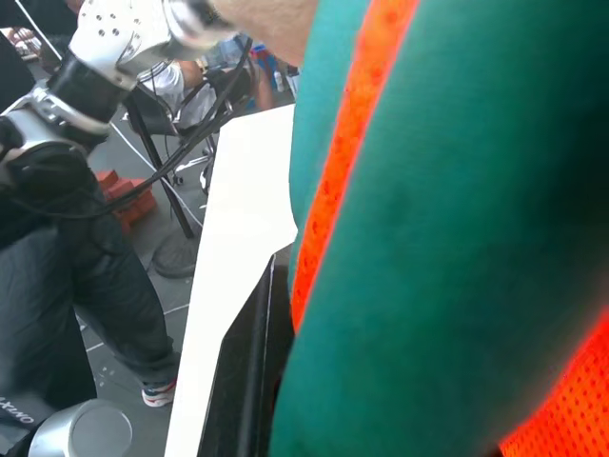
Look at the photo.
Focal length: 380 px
Tell me if the spot at (137,308) is farther away than the spot at (95,109). True or false? Answer: true
Is it the spot at (432,264) or the spot at (173,416) that's closer to the camera? Answer: Between the spot at (432,264) and the spot at (173,416), the one more in the foreground is the spot at (432,264).
For this photo, is the spot at (543,208) or the spot at (83,32) closer to the camera? Answer: Between the spot at (543,208) and the spot at (83,32), the one that comes first in depth is the spot at (543,208).
The spot at (173,416) is how far from the spot at (137,308)? Answer: The 3D distance between the spot at (137,308) and the spot at (173,416) comes to 668 mm.
distance from camera to the spot at (455,68)? Answer: The camera is separated from the spot at (455,68) by 49 mm.
